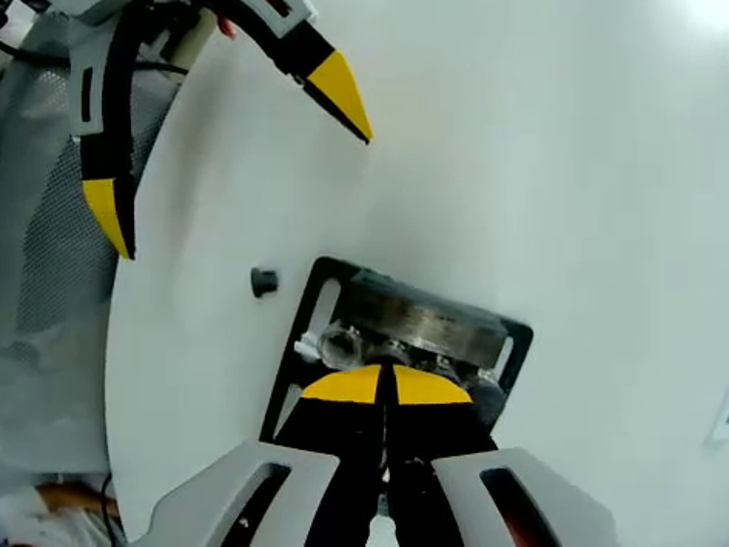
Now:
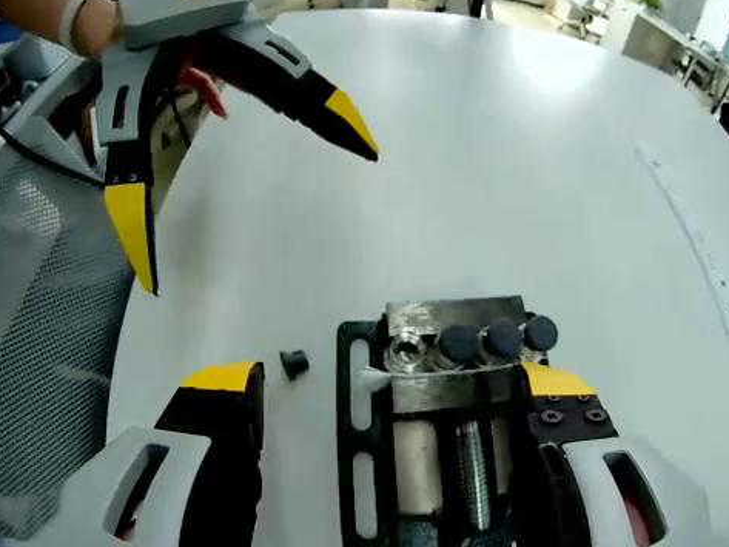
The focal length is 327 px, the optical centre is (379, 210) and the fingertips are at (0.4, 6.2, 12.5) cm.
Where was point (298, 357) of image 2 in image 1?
[267, 279]
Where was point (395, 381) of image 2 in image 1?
[322, 364]
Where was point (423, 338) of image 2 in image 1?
[363, 338]
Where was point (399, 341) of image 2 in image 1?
[341, 331]
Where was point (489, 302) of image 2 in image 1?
[467, 324]
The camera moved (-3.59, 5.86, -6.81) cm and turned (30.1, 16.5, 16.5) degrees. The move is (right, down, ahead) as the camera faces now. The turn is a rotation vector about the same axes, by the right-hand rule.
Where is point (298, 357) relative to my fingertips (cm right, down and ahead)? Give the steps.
Same point in image 1: (267, 279)
Lens distortion: significant, but it mostly cancels in the depth
With the camera's turn undone = (267, 279) rotated by (-30.1, -16.5, -16.5) degrees = (147, 618)
Shift in y = 618 - 357 = 261 px
Pixels from centre = 618 - 210 = 408 px
Depth = (focal length × move down - pixels from centre × move ahead) / shift = (327 × 5.86 - 408 × (-6.81)) / 261 = (1916.22 - (-2778.48)) / 261 = 4694.7 / 261 = 18.0 cm
Right of the camera ≈ -4.9 cm
Down from the camera ≈ 8.9 cm
Offset = (right, down, depth) - fingertips = (-4.9, 8.9, 18.0) - (0.4, 6.2, 12.5) = (-5.3, 2.7, 5.5) cm
Would the fingertips close on that exact spot? no
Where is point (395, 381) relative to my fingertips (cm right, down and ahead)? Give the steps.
Same point in image 1: (322, 364)
Lens distortion: significant, but it mostly cancels in the depth
With the camera's turn undone = (322, 364) rotated by (-30.1, -16.5, -16.5) degrees = (265, 768)
Shift in y = 768 - 381 = 387 px
Pixels from centre = 768 - 210 = 558 px
Depth = (focal length × move down - pixels from centre × move ahead) / shift = (327 × 5.86 - 558 × (-6.81)) / 387 = (1916.22 - (-3799.98)) / 387 = 5716.2 / 387 = 14.8 cm
Right of the camera ≈ 0.8 cm
Down from the camera ≈ 8.6 cm
Offset = (right, down, depth) - fingertips = (0.8, 8.6, 14.8) - (0.4, 6.2, 12.5) = (0.4, 2.4, 2.3) cm
Would the fingertips close on that exact spot? no
